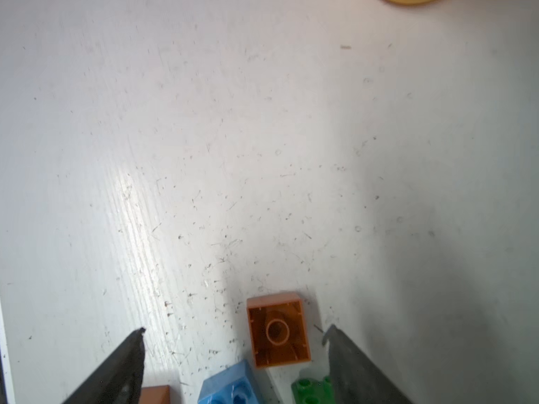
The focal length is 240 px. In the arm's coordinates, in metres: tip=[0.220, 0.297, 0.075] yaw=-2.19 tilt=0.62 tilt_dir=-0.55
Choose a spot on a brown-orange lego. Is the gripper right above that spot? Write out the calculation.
Brown-orange lego: at (277, 323)
Going straight down, the gripper lands at: (239, 302)
Error right in the image ≈ 0.022 m
Error up in the image ≈ -0.007 m
Image right, in the arm's axes = (cos(yaw), sin(yaw)) = (cos(-2.19), sin(-2.19)) = (-0.580, -0.814)
Image up, in the arm's axes = (-sin(yaw), cos(yaw)) = (0.814, -0.580)
Move = error right × image right + error up × image up = 0.022 × (-0.580, -0.814) + (-0.007) × (0.814, -0.580) = (-0.018, -0.014) m
Target = tip + move = (0.220, 0.297) + (-0.018, -0.014) = (0.202, 0.283) m
Distance to move = √((-0.018)² + (-0.014)²) = 0.023 m
Lined up (within 0.02 m)? 0.023 ≥ 0.02, so no
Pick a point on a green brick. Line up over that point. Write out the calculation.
Green brick: at (312, 392)
Going straight down, the gripper lands at: (239, 302)
Error right in the image ≈ 0.043 m
Error up in the image ≈ -0.045 m
Image right, in the arm's axes = (cos(yaw), sin(yaw)) = (cos(-2.19), sin(-2.19)) = (-0.580, -0.814)
Image up, in the arm's axes = (-sin(yaw), cos(yaw)) = (0.814, -0.580)
Move = error right × image right + error up × image up = 0.043 × (-0.580, -0.814) + (-0.045) × (0.814, -0.580) = (-0.062, -0.009) m
Target = tip + move = (0.220, 0.297) + (-0.062, -0.009) = (0.158, 0.288) m
Distance to move = √((-0.062)² + (-0.009)²) = 0.063 m
Already lined up (within 0.02 m)? 0.063 ≥ 0.02, so no
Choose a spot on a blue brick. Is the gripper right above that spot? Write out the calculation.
Blue brick: at (230, 398)
Going straight down, the gripper lands at: (239, 302)
Error right in the image ≈ -0.005 m
Error up in the image ≈ -0.045 m
Image right, in the arm's axes = (cos(yaw), sin(yaw)) = (cos(-2.19), sin(-2.19)) = (-0.580, -0.814)
Image up, in the arm's axes = (-sin(yaw), cos(yaw)) = (0.814, -0.580)
Move = error right × image right + error up × image up = -0.005 × (-0.580, -0.814) + (-0.045) × (0.814, -0.580) = (-0.034, 0.030) m
Target = tip + move = (0.220, 0.297) + (-0.034, 0.030) = (0.186, 0.327) m
Distance to move = √((-0.034)² + 0.030²) = 0.045 m
Lined up (within 0.02 m)? 0.045 ≥ 0.02, so no
